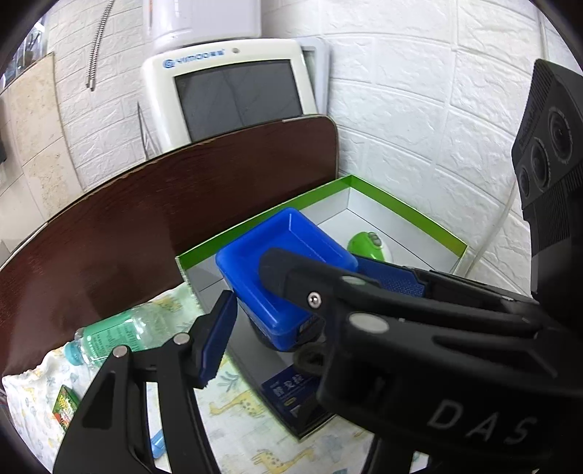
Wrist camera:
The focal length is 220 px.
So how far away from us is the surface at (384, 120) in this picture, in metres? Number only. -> 0.239
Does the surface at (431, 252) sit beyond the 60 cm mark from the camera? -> no
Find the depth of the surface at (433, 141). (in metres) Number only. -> 0.201
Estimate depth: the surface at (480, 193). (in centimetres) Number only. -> 17.9
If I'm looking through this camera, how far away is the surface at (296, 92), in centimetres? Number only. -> 25.9
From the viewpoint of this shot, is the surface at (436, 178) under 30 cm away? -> yes
